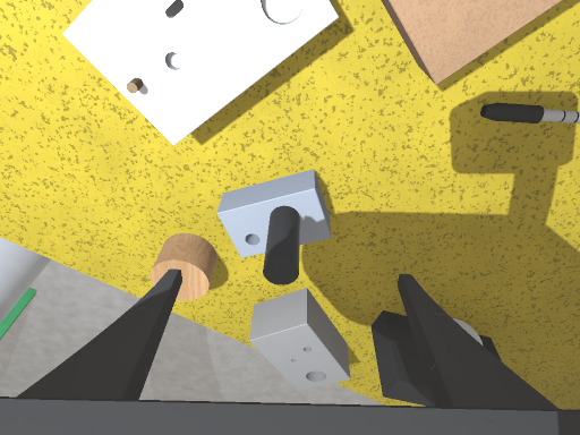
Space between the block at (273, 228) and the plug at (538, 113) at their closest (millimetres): 101
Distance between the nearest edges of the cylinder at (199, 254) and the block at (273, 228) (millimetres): 28
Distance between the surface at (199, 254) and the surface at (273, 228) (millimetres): 79
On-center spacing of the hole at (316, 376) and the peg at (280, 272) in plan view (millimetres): 167
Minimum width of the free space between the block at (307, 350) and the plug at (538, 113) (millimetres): 179
